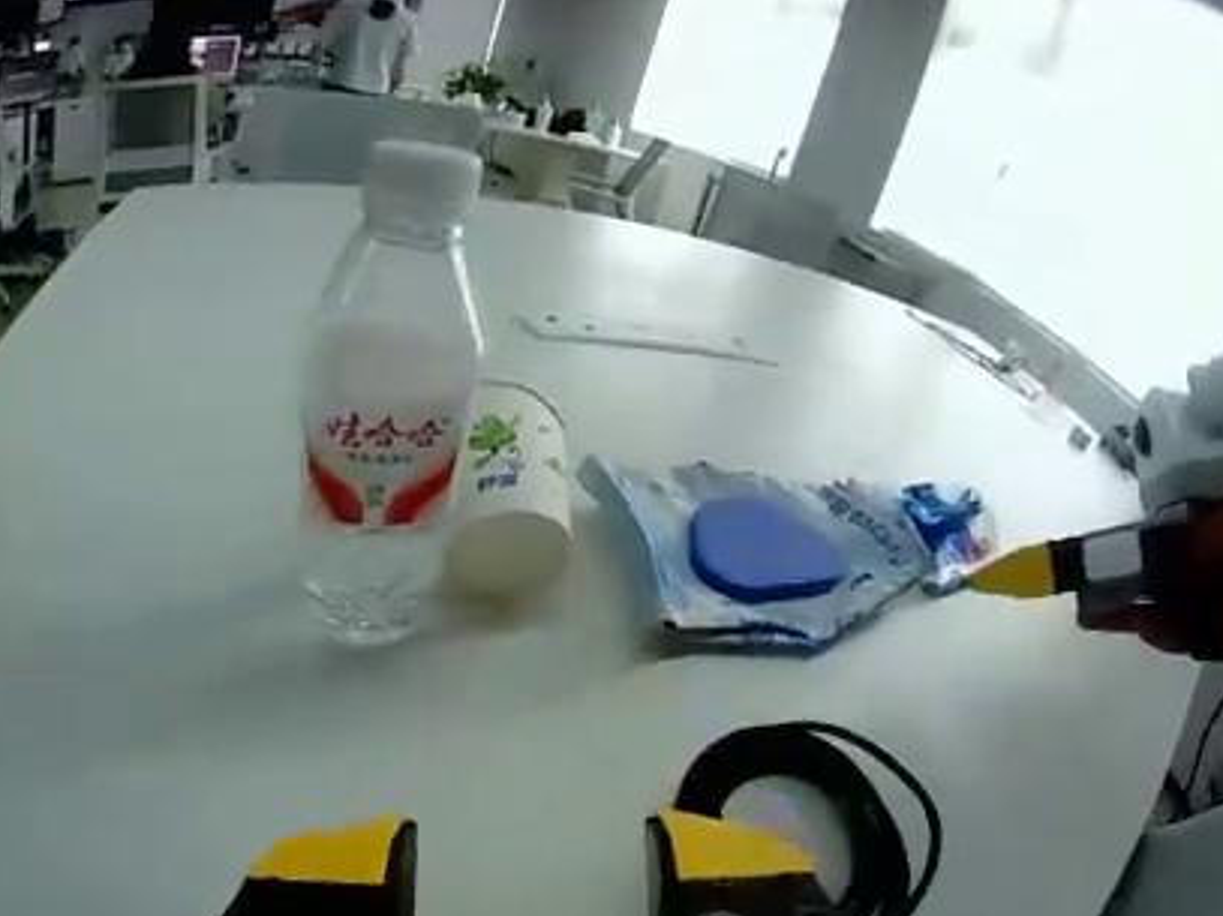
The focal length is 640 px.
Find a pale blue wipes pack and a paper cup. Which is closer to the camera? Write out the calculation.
Pale blue wipes pack: pixel (884, 557), depth ≈ 34.6 cm
Paper cup: pixel (509, 542), depth ≈ 24.9 cm
Compare the depths: 24.9 < 34.6
Closer: paper cup
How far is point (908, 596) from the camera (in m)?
0.355
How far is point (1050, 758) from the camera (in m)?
0.269
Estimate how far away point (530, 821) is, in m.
0.198
